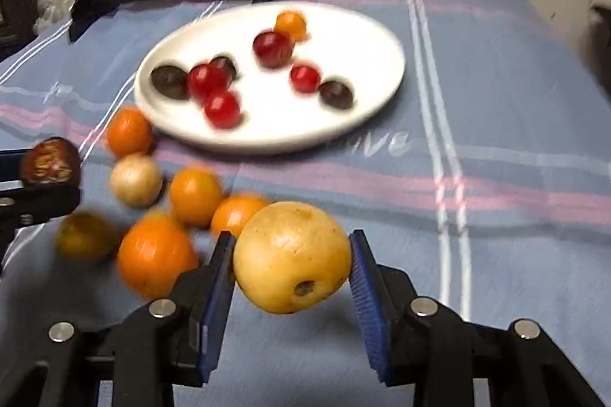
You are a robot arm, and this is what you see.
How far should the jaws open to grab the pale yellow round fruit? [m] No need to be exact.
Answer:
0.04
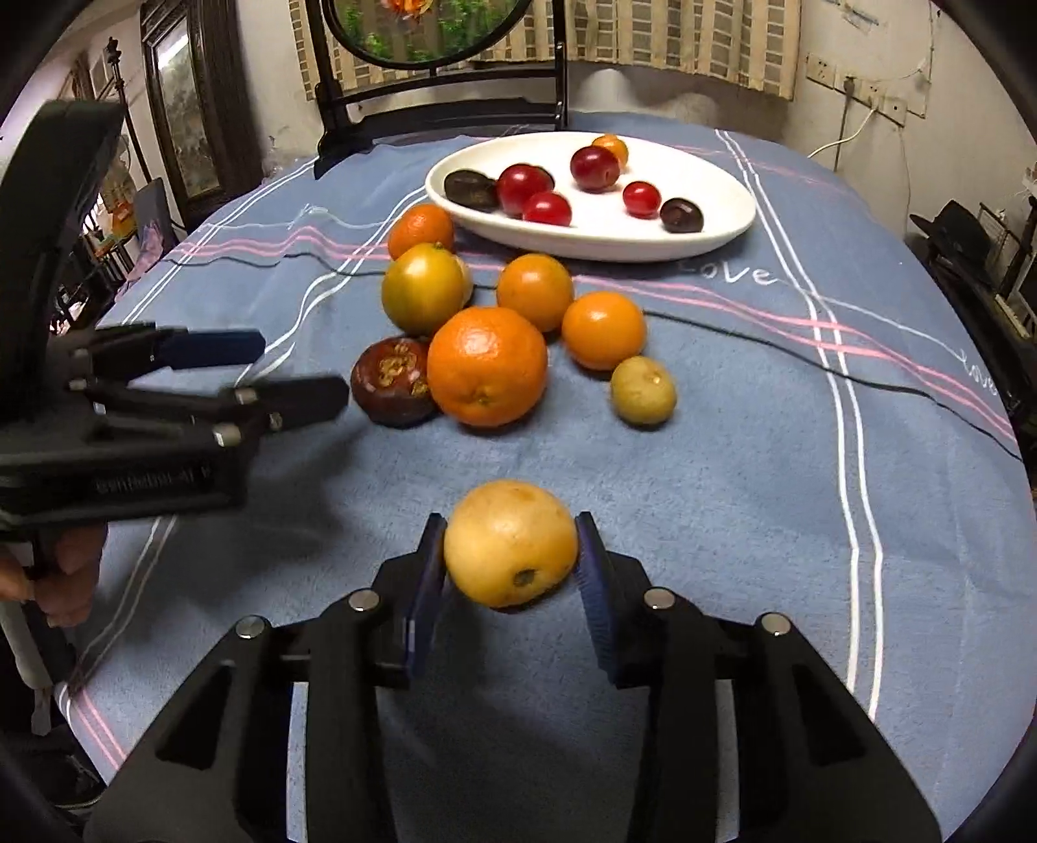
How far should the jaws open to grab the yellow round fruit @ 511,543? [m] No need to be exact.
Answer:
0.04
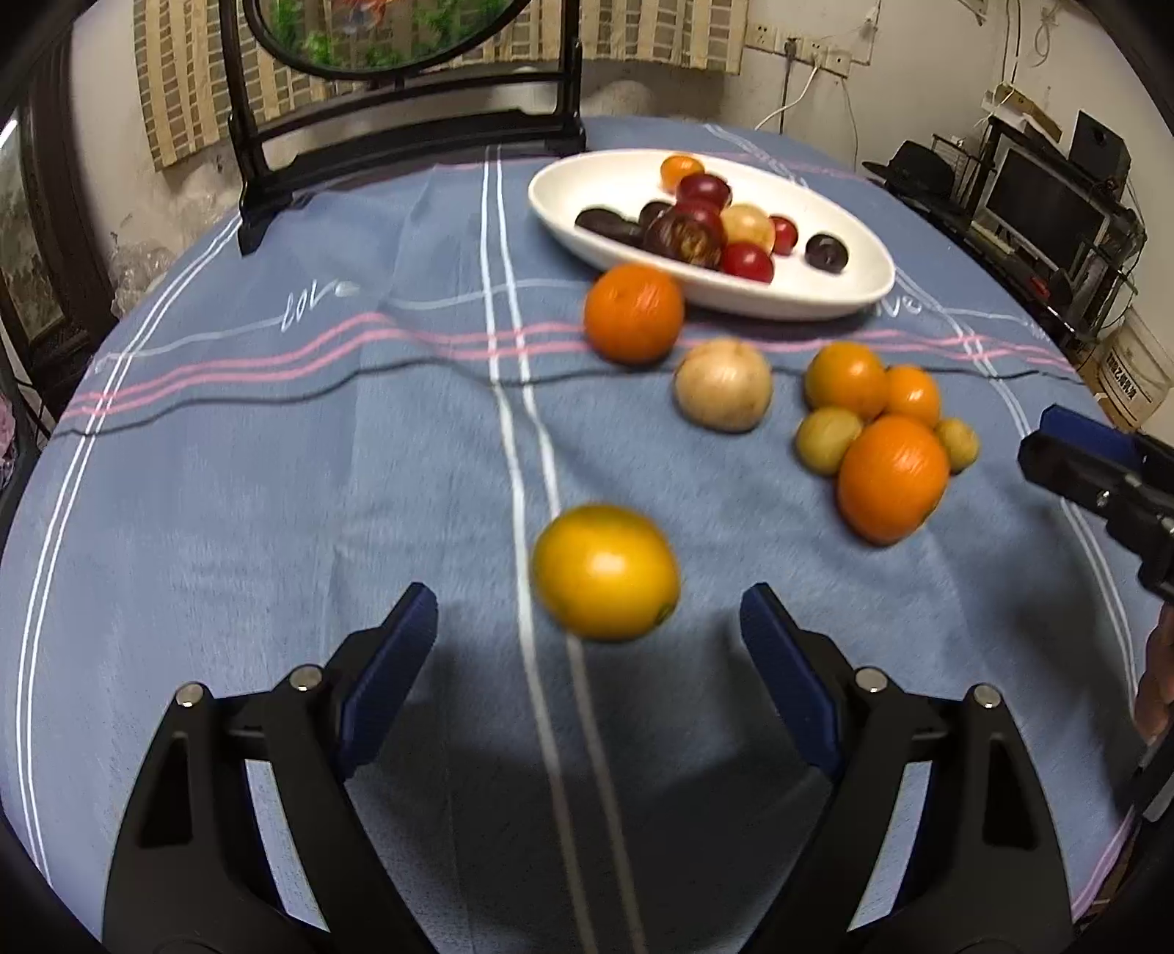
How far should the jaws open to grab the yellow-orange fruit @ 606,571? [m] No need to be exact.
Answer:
0.04
